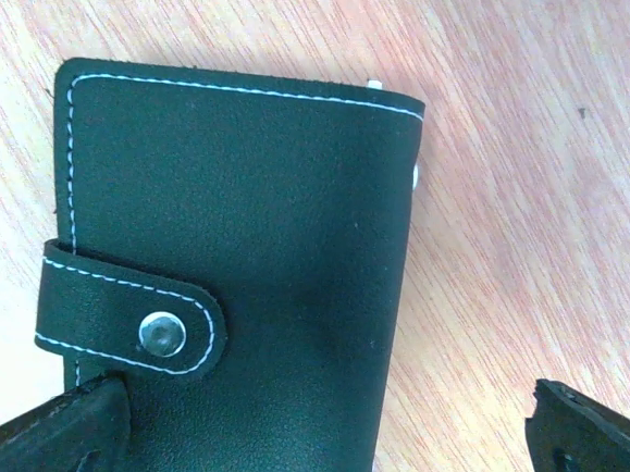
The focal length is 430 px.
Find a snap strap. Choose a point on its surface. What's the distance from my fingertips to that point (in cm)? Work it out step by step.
Where the fingertips would meet: pixel (328, 404), depth ≈ 9.5 cm
Snap strap: pixel (144, 322), depth ≈ 8.9 cm
Forward = object depth − fingertip depth = 8.9 − 9.5 = -0.6 cm
Right of the fingertips ≈ -3.8 cm
Down from the fingertips ≈ -1.9 cm
Straight-line distance = √(forward² + right² + down²) = √((-0.6)² + (-3.8)² + (-1.9)²) = 4.3 cm
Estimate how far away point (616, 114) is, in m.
0.12
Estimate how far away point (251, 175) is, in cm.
9.0
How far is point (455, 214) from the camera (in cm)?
11.8
